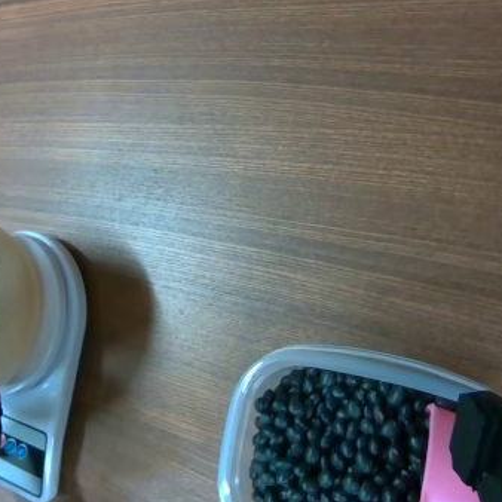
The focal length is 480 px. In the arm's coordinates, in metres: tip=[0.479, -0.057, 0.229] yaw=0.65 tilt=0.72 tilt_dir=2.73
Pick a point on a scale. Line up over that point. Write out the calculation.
Scale: pixel (39, 391)
Where the gripper would land: (364, 359)
Offset right in the picture ~ -0.275 m
Offset up in the picture ~ -0.037 m
Picture right, in the arm's axes = (cos(yaw), sin(yaw)) = (cos(0.65), sin(0.65)) = (0.796, 0.605)
Picture up, in the arm's axes = (-sin(yaw), cos(yaw)) = (-0.605, 0.796)
Move = offset right * picture right + offset up * picture up = -0.275 * (0.796, 0.605) + (-0.037) * (-0.605, 0.796) = (-0.197, -0.196) m
Goal = tip + move = (0.479, -0.057) + (-0.197, -0.196) = (0.282, -0.253) m
Distance to move = sqrt((-0.197)**2 + (-0.196)**2) = 0.278 m
Lined up already (within 0.02 m)? 0.278 >= 0.02, so no
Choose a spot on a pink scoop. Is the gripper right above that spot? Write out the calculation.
Pink scoop: pixel (438, 467)
Where the gripper would land: (364, 359)
Offset right in the picture ~ 0.033 m
Offset up in the picture ~ -0.045 m
Picture right, in the arm's axes = (cos(yaw), sin(yaw)) = (cos(0.65), sin(0.65)) = (0.796, 0.605)
Picture up, in the arm's axes = (-sin(yaw), cos(yaw)) = (-0.605, 0.796)
Move = offset right * picture right + offset up * picture up = 0.033 * (0.796, 0.605) + (-0.045) * (-0.605, 0.796) = (0.053, -0.016) m
Goal = tip + move = (0.479, -0.057) + (0.053, -0.016) = (0.532, -0.073) m
Distance to move = sqrt(0.053**2 + (-0.016)**2) = 0.055 m
Lined up (within 0.02 m)? 0.055 >= 0.02, so no
